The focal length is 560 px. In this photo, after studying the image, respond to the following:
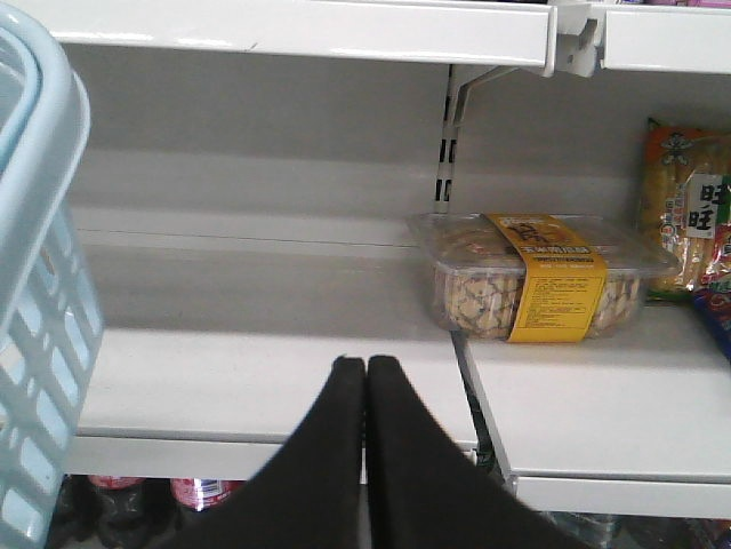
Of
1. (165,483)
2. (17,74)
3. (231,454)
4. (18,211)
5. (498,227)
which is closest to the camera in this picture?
(18,211)

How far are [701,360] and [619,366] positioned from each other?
8.3 cm

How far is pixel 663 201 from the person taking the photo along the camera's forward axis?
631 mm

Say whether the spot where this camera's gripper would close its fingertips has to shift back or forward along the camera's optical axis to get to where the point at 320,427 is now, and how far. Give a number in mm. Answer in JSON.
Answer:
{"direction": "back", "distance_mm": 33}

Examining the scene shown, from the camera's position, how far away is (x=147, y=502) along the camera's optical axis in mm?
636

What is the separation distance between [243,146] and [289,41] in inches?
15.44

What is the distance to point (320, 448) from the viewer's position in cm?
8.1

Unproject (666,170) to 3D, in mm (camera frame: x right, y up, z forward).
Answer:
(324, 95, 630)

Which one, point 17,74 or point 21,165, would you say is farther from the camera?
point 17,74

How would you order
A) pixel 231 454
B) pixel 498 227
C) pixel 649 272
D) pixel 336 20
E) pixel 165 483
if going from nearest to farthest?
1. pixel 336 20
2. pixel 231 454
3. pixel 649 272
4. pixel 498 227
5. pixel 165 483

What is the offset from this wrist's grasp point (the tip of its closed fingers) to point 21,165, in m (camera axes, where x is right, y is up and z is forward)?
(-0.088, 0.053, 0.023)

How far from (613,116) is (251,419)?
517 mm

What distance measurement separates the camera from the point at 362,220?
70.9 centimetres

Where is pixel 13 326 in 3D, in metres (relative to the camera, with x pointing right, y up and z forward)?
(-0.116, -0.023, 0.184)

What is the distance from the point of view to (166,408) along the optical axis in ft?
1.436

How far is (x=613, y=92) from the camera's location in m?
0.645

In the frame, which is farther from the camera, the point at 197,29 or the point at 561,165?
the point at 561,165

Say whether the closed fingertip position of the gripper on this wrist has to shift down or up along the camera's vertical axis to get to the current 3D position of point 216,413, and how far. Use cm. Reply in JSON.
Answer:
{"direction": "down", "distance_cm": 9.0}

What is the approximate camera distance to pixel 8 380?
184mm

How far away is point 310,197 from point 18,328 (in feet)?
1.704

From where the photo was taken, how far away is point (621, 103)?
0.649m

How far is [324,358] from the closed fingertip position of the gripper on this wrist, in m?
0.394

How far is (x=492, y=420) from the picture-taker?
44.1 cm

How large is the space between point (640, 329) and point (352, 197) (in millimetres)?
350

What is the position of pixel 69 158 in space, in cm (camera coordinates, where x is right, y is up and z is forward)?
(-8.6, 2.8, 16.2)

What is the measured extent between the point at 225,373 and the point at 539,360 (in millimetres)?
280

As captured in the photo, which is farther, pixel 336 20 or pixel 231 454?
pixel 231 454
